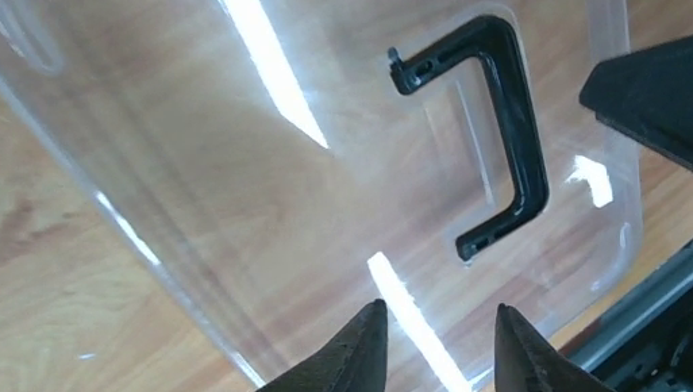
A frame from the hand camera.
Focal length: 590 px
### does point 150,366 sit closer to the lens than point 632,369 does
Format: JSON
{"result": true}

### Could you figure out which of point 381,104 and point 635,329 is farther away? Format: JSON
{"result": "point 635,329"}

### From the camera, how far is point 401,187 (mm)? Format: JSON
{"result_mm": 208}

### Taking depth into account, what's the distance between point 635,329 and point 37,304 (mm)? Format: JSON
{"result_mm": 288}

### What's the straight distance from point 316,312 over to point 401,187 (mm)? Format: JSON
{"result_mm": 56}

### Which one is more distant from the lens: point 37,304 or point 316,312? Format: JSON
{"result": "point 316,312"}

